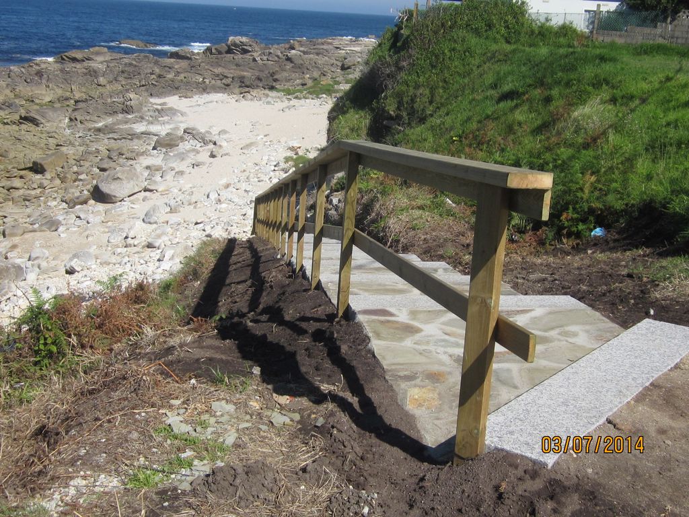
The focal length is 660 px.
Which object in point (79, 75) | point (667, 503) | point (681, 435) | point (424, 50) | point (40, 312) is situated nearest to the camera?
point (667, 503)

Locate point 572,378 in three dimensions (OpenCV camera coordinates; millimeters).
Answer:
(1237, 650, 3561)

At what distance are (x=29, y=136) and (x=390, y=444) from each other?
1041 inches

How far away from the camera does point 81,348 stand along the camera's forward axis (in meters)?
5.45

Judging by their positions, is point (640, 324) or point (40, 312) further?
point (40, 312)

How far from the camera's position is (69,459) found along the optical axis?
117 inches

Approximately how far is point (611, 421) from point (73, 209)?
17750mm

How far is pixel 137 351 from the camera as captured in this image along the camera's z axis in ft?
15.9

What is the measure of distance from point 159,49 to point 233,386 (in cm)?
7921

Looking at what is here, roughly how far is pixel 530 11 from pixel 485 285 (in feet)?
77.5

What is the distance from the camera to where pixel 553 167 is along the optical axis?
895 cm

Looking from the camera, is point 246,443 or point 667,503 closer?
point 667,503

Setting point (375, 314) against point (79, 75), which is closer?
point (375, 314)

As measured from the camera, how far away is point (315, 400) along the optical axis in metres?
3.63

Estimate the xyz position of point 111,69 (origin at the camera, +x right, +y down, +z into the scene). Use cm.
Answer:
(-1515, -1230, 4272)

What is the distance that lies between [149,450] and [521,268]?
4.88 m

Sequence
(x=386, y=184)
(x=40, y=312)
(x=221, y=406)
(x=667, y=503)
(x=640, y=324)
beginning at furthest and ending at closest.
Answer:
(x=386, y=184) → (x=40, y=312) → (x=640, y=324) → (x=221, y=406) → (x=667, y=503)

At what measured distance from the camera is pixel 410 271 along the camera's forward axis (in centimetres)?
355

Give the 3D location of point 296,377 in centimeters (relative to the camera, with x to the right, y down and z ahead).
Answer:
(-29, 72, 397)

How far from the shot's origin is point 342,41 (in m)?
78.4

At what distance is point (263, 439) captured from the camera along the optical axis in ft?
10.5

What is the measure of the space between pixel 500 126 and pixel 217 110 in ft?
69.0

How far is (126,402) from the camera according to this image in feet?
11.6
